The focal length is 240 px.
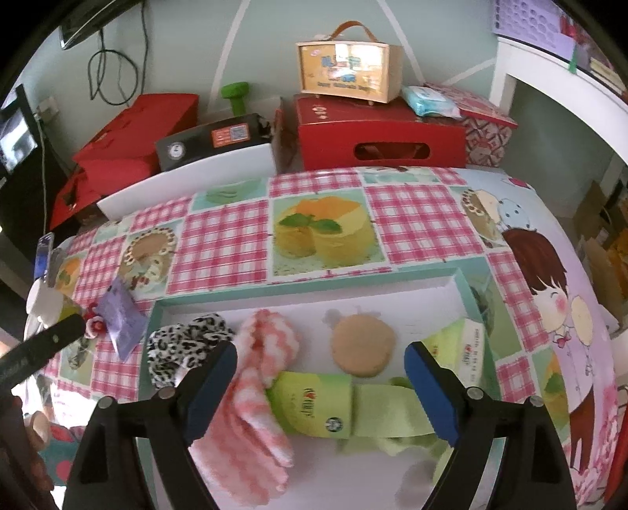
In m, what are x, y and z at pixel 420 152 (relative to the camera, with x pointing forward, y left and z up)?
(0.378, -0.191, 0.230)

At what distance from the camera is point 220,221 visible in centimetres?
28.5

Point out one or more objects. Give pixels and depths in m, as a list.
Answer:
- counter (428,219): 0.261 m
- tan handled case (349,72): 0.344 m

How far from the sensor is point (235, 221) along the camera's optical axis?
0.28 m

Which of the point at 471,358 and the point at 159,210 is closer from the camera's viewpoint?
the point at 471,358

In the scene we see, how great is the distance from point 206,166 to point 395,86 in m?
0.40

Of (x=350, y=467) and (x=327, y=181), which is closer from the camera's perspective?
(x=350, y=467)

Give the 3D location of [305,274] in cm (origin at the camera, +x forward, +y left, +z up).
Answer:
(23.5, 1.2, 0.2)

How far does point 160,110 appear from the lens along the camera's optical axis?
36.0 centimetres

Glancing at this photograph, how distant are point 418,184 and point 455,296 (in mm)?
177

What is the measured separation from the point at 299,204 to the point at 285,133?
27.6cm

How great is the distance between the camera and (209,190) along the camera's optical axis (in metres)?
0.32

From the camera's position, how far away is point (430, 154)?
1.244 feet

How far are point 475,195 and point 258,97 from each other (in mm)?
549

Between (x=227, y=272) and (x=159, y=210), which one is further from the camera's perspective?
(x=159, y=210)

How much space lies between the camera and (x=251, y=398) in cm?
13.3

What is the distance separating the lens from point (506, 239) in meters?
0.24

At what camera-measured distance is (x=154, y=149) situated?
0.30 m
